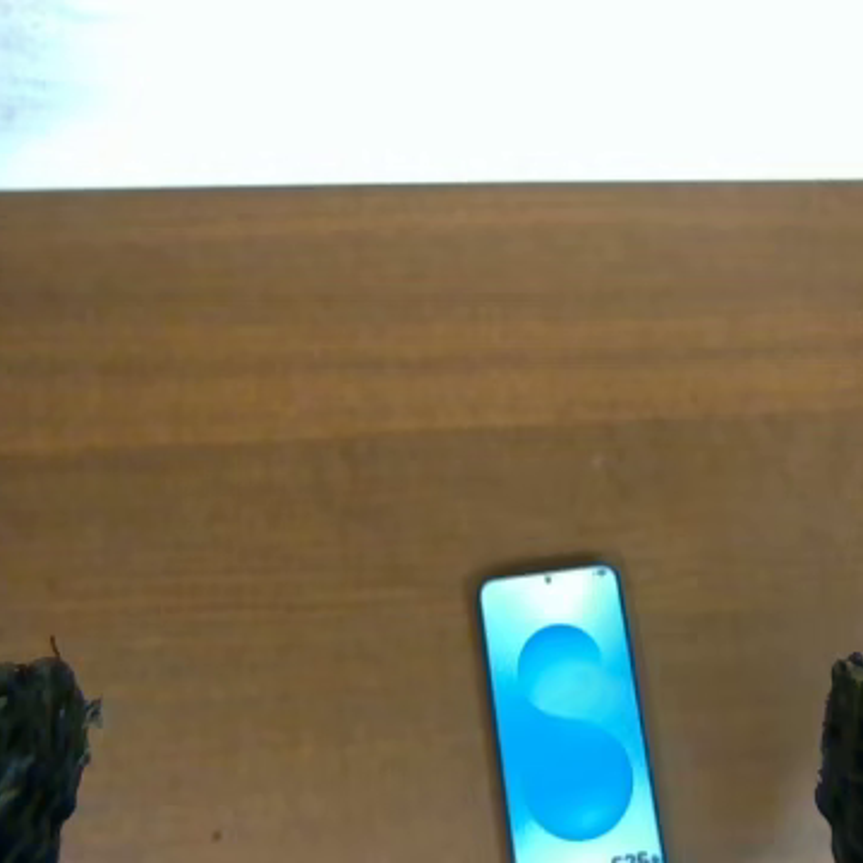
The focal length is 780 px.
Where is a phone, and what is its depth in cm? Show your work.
Location: (581, 811)
Edge pixels: (497, 731), (639, 711)
Size in the image = sqrt((639 - 497)^2 + (731 - 711)^2) = 143 px
Actual size: about 7.4 cm
Depth = focal length * actual size / size in the image = 780 * 7.4 / 143 = 40.4 cm
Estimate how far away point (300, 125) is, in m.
0.397
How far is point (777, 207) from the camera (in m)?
0.485
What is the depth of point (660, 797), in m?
0.395
